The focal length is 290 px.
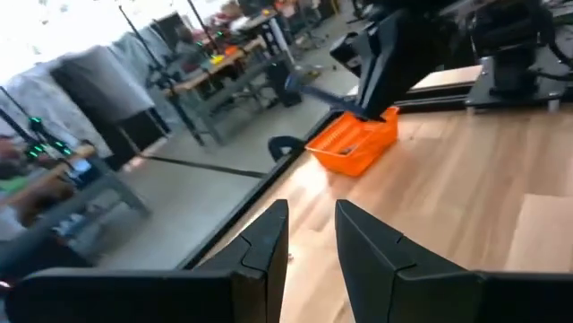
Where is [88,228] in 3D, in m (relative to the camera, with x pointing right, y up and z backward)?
(-2.191, -0.704, -3.143)

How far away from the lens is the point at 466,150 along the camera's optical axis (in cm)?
43.9

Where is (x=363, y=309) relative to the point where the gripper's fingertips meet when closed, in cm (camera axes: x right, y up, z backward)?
(1.0, -2.0, 3.2)

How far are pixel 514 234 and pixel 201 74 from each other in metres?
3.575

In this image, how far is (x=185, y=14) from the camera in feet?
12.963

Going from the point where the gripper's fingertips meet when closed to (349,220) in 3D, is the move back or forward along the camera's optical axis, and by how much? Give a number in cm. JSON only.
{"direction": "back", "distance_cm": 2.4}

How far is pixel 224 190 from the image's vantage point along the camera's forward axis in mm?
2750

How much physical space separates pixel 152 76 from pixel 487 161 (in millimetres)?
4368

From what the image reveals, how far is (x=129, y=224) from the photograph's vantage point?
10.020ft

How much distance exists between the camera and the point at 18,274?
2.227 metres

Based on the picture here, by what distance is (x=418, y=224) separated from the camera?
1.211ft

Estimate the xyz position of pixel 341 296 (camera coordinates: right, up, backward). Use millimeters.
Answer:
(62, -154, -336)

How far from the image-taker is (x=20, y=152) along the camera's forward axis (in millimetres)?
2785

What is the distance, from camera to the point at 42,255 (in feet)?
7.648

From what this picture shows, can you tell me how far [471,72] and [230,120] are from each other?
160.93 inches

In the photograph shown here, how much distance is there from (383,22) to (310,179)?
36.8cm

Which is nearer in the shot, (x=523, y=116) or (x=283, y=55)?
(x=523, y=116)

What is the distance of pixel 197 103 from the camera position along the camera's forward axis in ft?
11.976

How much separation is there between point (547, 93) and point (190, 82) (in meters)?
3.448

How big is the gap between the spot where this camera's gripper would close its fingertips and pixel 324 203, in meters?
0.384

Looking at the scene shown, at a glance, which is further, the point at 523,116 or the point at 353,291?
the point at 523,116

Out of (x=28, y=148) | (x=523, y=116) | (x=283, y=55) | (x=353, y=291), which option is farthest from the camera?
(x=283, y=55)

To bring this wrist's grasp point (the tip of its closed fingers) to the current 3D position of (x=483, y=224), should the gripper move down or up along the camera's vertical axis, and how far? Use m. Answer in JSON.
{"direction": "down", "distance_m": 0.051}

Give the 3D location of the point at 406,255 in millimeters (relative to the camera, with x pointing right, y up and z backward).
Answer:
(26, -20, -64)

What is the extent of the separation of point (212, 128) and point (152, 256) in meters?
1.818

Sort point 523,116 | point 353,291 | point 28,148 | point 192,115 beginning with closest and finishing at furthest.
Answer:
1. point 353,291
2. point 523,116
3. point 28,148
4. point 192,115
